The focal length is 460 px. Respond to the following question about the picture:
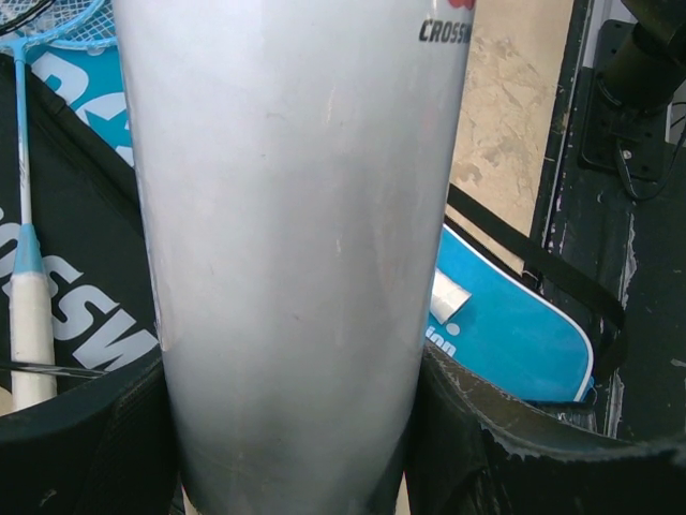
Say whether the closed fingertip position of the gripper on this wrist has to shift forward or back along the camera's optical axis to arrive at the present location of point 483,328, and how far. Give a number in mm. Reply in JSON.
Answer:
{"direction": "forward", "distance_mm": 196}

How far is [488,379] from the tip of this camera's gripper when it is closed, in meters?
0.22

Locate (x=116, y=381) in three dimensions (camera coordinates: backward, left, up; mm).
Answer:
(-94, 47, -26)

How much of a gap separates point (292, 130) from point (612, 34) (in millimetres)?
563

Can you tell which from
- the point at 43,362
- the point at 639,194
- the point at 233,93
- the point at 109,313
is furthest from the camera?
the point at 639,194

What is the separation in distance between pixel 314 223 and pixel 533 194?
0.39 meters

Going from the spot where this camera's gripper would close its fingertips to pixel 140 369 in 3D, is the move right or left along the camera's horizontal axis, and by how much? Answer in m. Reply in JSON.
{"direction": "left", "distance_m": 0.034}

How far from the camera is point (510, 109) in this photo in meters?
0.46

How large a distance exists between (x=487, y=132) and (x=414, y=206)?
1.329 ft

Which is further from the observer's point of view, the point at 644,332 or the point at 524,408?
the point at 644,332

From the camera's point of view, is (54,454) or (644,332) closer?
(54,454)

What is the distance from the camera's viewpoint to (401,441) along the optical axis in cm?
10.3

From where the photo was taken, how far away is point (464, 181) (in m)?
0.42

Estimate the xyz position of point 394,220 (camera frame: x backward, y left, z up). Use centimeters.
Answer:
(-7.3, -0.8, 0.6)

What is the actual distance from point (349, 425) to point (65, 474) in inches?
1.87

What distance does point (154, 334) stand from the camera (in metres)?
0.34

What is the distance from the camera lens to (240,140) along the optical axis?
63 millimetres

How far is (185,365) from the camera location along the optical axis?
0.09 metres

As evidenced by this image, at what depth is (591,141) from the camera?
42.7cm

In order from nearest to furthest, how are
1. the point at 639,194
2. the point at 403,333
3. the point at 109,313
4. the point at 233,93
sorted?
the point at 233,93 → the point at 403,333 → the point at 109,313 → the point at 639,194

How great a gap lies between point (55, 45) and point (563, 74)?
1.698ft

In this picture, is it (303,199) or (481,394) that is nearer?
(303,199)

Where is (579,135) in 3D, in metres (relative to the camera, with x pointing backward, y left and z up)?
(-0.440, -0.223, 0.115)

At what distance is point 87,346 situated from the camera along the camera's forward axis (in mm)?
340

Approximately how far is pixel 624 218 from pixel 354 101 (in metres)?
0.41

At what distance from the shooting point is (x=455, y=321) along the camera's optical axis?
0.35 m

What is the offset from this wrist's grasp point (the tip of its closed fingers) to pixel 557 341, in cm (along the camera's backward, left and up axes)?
(-18.5, -16.6, -3.4)
